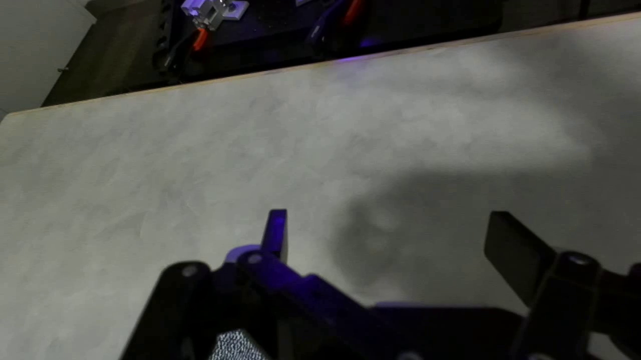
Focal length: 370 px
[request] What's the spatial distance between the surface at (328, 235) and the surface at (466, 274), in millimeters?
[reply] Approximately 116 millimeters.
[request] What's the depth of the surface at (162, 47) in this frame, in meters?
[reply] 0.619 meters from the camera.
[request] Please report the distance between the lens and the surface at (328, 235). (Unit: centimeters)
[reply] 32.5 centimeters from the camera.
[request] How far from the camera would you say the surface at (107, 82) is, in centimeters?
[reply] Estimated at 228.1 centimeters.
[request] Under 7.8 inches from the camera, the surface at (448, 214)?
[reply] No
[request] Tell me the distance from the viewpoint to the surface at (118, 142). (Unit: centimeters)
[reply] Its depth is about 52.0 centimeters.
